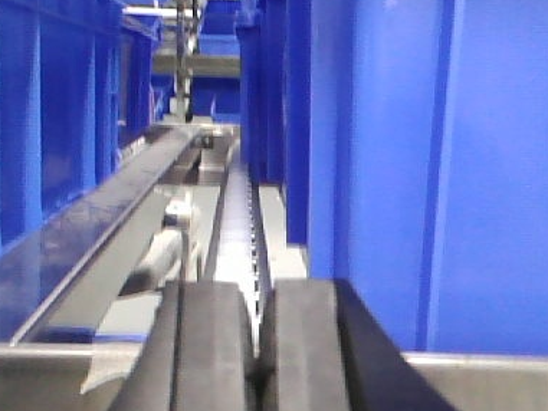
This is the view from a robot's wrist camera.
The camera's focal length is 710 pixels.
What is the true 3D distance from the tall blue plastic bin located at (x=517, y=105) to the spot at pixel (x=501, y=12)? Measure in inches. 1.2 inches.
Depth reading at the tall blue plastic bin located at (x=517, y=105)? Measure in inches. 8.8 inches.
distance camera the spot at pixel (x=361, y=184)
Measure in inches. 8.9 inches.
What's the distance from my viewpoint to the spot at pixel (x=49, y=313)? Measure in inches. 10.8 inches.
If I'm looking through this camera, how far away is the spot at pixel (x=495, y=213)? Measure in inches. 9.1 inches.
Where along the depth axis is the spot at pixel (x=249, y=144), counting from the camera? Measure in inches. 27.3 inches.
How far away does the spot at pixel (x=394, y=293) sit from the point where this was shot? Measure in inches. 9.4 inches.
